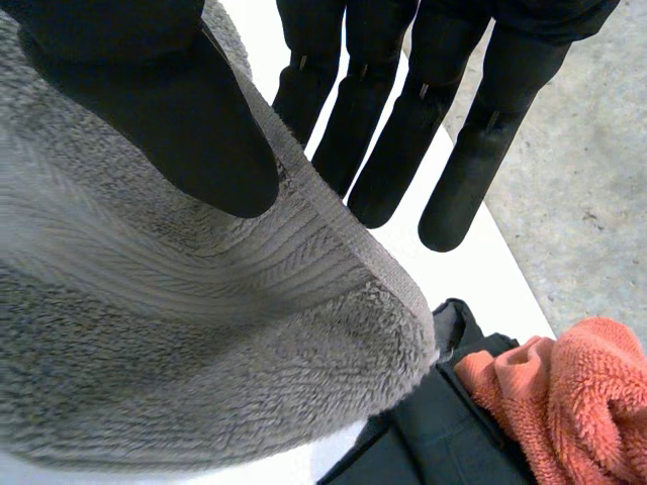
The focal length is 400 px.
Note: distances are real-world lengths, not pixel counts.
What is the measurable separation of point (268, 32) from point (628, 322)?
0.54 meters

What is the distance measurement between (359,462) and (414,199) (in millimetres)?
268

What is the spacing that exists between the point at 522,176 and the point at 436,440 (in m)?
0.45

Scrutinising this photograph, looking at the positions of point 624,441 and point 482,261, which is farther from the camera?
point 482,261

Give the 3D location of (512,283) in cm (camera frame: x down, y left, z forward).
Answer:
(5.6, -24.5, 50.7)

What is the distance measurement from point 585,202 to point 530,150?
9.6 cm

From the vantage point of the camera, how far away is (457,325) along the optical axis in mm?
313

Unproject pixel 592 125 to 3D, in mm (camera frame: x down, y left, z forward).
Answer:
(-139, -335, 483)

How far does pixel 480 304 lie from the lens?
1.325 feet

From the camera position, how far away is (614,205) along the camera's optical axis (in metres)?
0.48

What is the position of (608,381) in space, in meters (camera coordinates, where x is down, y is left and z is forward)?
(0.057, -0.115, 0.157)

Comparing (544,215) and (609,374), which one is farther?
(544,215)

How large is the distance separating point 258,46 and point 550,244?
1.479 ft

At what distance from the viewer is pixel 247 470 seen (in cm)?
16.4

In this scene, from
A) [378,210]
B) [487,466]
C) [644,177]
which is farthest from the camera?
[644,177]

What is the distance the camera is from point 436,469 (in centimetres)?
18.6

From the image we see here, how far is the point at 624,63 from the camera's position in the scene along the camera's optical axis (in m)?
0.46

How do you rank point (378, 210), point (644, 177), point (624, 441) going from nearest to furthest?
point (378, 210) → point (624, 441) → point (644, 177)

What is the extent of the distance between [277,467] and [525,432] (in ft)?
0.36

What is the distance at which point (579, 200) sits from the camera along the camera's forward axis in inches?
19.84

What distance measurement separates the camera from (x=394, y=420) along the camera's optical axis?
203mm

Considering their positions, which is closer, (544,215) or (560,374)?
(560,374)

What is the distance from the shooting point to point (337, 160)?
5.25 inches
